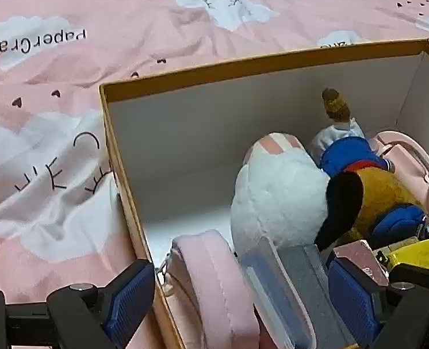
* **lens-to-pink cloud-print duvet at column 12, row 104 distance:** 0.39 m
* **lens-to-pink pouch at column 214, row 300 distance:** 0.18 m
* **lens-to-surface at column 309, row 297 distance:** 0.23 m
